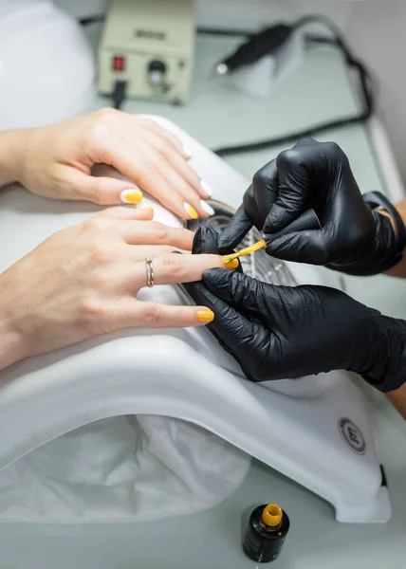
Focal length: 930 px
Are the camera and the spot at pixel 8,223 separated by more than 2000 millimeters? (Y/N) N
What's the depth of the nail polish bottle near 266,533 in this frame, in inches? 28.8 inches
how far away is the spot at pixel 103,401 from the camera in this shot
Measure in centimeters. 69.1 centimeters
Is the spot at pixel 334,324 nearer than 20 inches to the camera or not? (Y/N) N
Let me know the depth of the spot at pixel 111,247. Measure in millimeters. 694 millimeters
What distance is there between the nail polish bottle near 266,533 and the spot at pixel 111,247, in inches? 10.1 inches
